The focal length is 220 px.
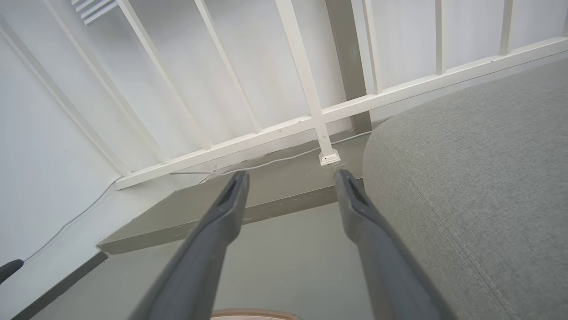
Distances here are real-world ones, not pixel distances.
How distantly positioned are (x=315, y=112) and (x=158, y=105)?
70.0 centimetres

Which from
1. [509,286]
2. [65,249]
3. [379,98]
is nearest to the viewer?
[509,286]

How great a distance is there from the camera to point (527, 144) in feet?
0.69

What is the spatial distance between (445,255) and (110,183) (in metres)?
1.06

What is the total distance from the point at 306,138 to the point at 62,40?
93.6 cm

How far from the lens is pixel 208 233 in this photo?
0.07 metres

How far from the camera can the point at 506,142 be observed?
0.23 m

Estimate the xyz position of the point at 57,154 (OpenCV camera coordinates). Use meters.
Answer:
(-0.796, -0.016, 0.727)

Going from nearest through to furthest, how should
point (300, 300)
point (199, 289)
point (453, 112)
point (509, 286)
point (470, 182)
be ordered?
point (199, 289)
point (509, 286)
point (470, 182)
point (453, 112)
point (300, 300)

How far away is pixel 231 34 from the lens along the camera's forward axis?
0.79 m

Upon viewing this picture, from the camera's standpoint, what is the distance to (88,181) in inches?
31.57

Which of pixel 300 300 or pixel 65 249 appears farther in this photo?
pixel 65 249

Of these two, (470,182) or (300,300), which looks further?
(300,300)

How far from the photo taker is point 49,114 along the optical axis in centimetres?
69.1

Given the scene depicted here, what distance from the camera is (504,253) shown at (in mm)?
164

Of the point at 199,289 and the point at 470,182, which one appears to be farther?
the point at 470,182

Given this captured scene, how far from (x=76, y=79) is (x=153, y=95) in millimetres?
252

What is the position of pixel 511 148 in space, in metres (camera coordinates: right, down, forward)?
(0.237, -0.011, 0.218)

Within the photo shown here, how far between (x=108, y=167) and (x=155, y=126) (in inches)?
10.08

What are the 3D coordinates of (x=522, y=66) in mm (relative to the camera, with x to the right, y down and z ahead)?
(693, -273, 597)

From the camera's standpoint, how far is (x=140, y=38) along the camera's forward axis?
22.81 inches

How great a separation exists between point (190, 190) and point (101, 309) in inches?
19.43

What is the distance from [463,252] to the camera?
18.8 cm
